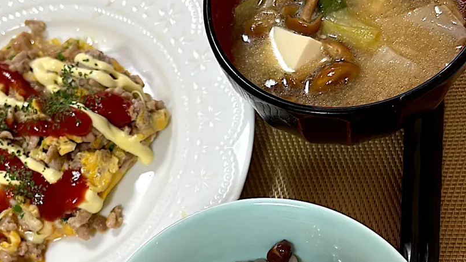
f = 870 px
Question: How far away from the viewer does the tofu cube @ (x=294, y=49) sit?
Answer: 33.2 cm.

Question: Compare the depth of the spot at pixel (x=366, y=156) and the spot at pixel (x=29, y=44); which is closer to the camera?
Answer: The spot at pixel (x=366, y=156).

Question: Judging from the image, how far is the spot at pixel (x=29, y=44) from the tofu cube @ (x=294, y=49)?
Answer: 16.1 cm.

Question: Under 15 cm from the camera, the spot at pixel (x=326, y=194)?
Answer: No.

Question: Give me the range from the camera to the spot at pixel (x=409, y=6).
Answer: 33.3 cm.

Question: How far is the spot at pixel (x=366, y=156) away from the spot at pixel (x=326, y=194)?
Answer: 2.3 cm.

